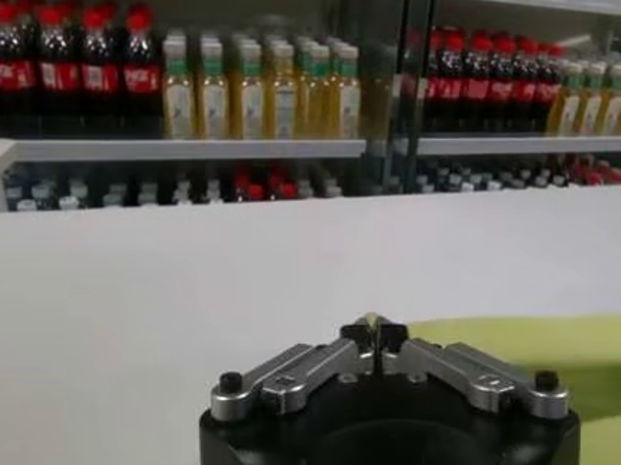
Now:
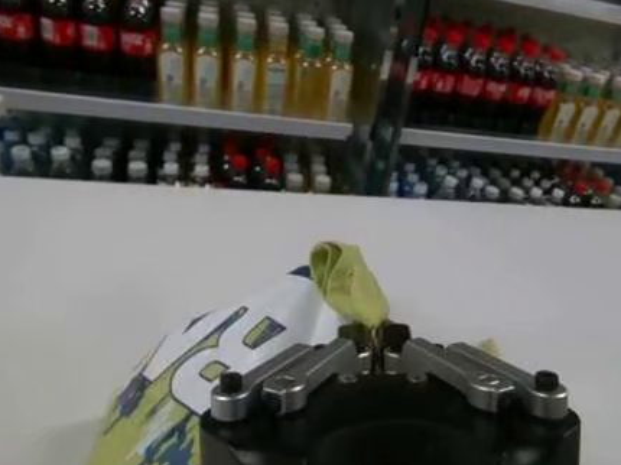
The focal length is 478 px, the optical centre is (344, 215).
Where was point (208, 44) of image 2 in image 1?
[214, 73]
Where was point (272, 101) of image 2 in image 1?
[283, 125]
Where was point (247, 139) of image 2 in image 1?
[260, 167]
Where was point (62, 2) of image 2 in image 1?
[63, 45]
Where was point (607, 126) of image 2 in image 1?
[612, 115]
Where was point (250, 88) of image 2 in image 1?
[260, 114]
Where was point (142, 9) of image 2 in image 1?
[144, 45]
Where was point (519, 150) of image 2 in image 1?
[530, 148]
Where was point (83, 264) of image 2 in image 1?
[152, 288]
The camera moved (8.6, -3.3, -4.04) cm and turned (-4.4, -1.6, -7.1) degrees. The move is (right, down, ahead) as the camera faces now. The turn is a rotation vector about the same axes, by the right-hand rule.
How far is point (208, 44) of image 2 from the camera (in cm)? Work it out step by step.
Same point in image 1: (214, 73)
Lens distortion: small
With the camera's turn undone = (214, 73) rotated by (4.4, 1.6, 7.1) degrees = (246, 19)
Shift in x = 246 - 208 = 38 px
Pixels from centre = 246 - 344 = -98 px
Depth = (focal length * move right - pixels from centre * move ahead) / shift = (478 * 8.6 - (-98) * (-4.04)) / 38 = (4110.8 - 395.92) / 38 = 3714.88 / 38 = 97.8 cm
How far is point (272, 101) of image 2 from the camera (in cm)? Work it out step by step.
Same point in image 1: (283, 125)
Lens distortion: small
With the camera's turn undone = (283, 125) rotated by (4.4, 1.6, 7.1) degrees = (310, 81)
Shift in x = 310 - 272 = 38 px
Pixels from centre = 310 - 344 = -34 px
Depth = (focal length * move right - pixels from centre * move ahead) / shift = (478 * 8.6 - (-34) * (-4.04)) / 38 = (4110.8 - 137.36) / 38 = 3973.44 / 38 = 104.6 cm
